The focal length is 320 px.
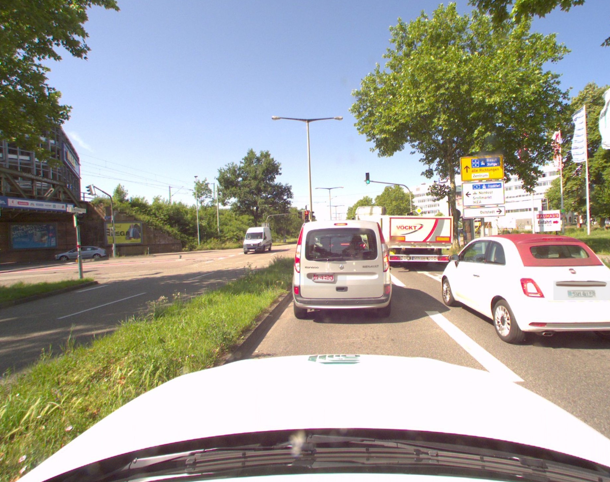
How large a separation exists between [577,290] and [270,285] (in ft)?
20.6

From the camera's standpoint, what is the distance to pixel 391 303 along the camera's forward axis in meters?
5.35

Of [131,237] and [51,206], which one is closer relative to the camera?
[51,206]

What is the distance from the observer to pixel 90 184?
27.3 metres

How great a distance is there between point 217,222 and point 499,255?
5786cm

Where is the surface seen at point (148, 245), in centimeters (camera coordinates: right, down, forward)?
(-1954, 55, 4228)

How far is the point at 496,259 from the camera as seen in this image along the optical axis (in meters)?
4.77

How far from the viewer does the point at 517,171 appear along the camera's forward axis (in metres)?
16.9

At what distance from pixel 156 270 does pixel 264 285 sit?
14.4m

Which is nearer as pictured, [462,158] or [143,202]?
[462,158]

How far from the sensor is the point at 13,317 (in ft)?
27.0

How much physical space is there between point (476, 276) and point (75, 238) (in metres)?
44.5

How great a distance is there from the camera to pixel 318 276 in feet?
18.2

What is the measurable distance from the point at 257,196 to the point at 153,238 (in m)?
33.6

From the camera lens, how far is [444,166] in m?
21.7

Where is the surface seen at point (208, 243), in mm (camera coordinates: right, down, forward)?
(-13610, 361, 47149)

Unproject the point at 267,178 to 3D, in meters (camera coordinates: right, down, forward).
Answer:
(-8.54, -14.57, 75.86)

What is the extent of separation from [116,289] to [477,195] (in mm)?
15653

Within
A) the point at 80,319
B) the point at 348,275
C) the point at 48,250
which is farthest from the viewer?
the point at 48,250

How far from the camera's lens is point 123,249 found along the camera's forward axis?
4105 centimetres

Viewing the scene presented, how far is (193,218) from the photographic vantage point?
5086 cm

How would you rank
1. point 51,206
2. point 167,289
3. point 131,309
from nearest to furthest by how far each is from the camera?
point 131,309
point 167,289
point 51,206

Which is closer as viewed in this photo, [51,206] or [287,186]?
[51,206]
